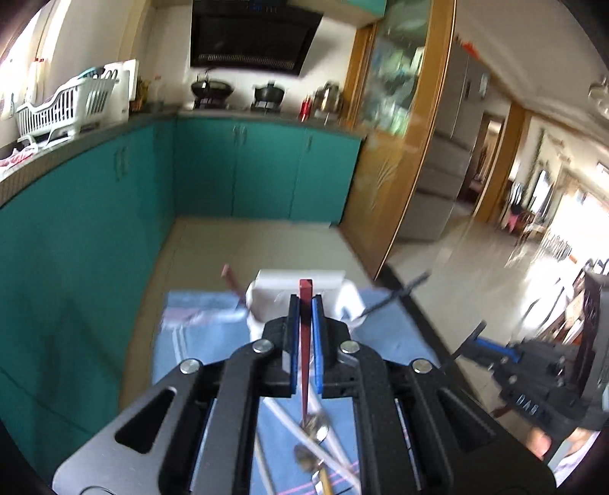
Nearer to camera: the surface at <344, 430>, or the surface at <164, 189>? Answer in a sentence. The surface at <344, 430> is closer to the camera.
Nearer to camera: the surface at <354, 214>, or the surface at <397, 370>? Tell me briefly. Should be the surface at <397, 370>.
Now determine: the surface at <469, 309> or the surface at <343, 349>, which is farther from the camera? Answer in a sentence. The surface at <469, 309> is the farther one.
